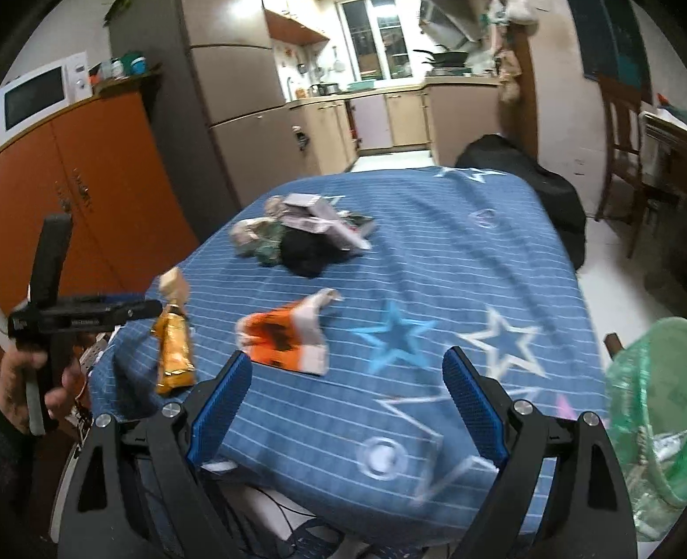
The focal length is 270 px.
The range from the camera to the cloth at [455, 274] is twenty-five centimetres.
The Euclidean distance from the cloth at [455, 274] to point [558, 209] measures one hundred six centimetres.
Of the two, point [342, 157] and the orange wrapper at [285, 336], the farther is point [342, 157].
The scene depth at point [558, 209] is eighty-five centimetres.
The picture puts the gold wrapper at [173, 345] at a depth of twenty-two centimetres.
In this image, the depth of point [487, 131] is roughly one hundred twenty-eight centimetres.
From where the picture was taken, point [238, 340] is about twenty-five centimetres away.
